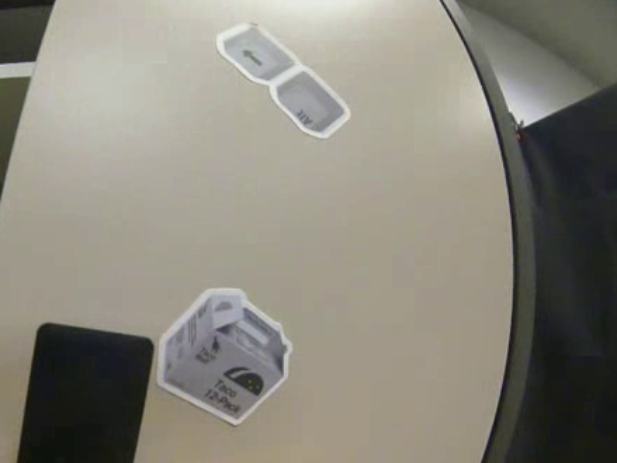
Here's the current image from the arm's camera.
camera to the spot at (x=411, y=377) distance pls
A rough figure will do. 19 cm
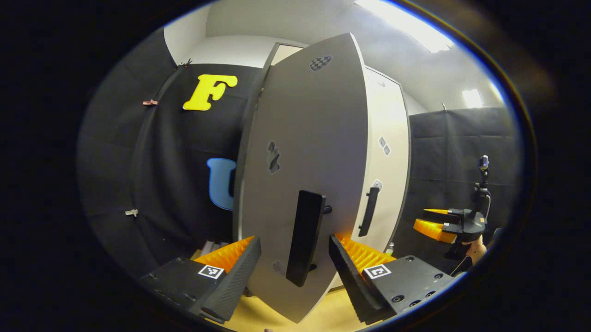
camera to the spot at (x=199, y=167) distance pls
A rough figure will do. 69 cm
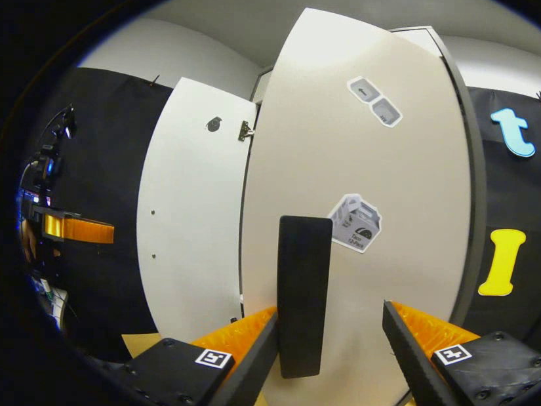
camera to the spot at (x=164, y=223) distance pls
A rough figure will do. 41 cm
